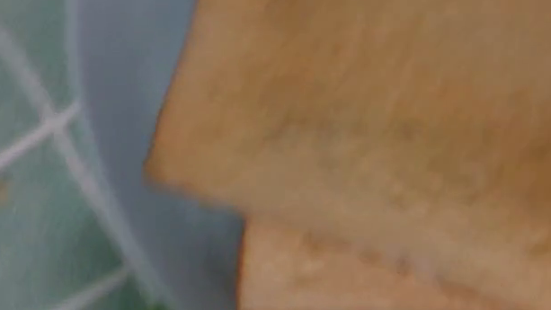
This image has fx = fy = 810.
Which one is farther, camera-wise: the surface at <439, 188> or the surface at <118, 155>? Use a full sentence.
=> Looking at the surface at <439, 188> and the surface at <118, 155>, the one further back is the surface at <118, 155>.
Based on this photo, what's the distance between the surface at <351, 299> and the surface at <53, 203>? Use a full sentence.
=> The surface at <351, 299> and the surface at <53, 203> sit about 88 mm from each other.
Do you think the surface at <307, 213> or the surface at <132, 308> is closer to the camera? Use a full sentence.
=> From the camera's viewpoint, the closer of the surface at <307, 213> and the surface at <132, 308> is the surface at <307, 213>.
From this vantage point, how far off is the surface at <194, 62>? Use a full sentence.
=> The photo places the surface at <194, 62> at a depth of 151 mm.
distance from the surface at <194, 62> to the surface at <132, 308>? Use a full sentence.
=> The straight-line distance between the surface at <194, 62> and the surface at <132, 308> is 78 mm.
depth of the surface at <351, 299>
Use a full sentence.
=> The estimated depth of the surface at <351, 299> from the camera is 159 mm.
How far would I have to move to get from the surface at <307, 213> to the surface at <439, 188> in a straight line? Use a full sentence.
=> distance from the surface at <307, 213> to the surface at <439, 188> is roughly 24 mm
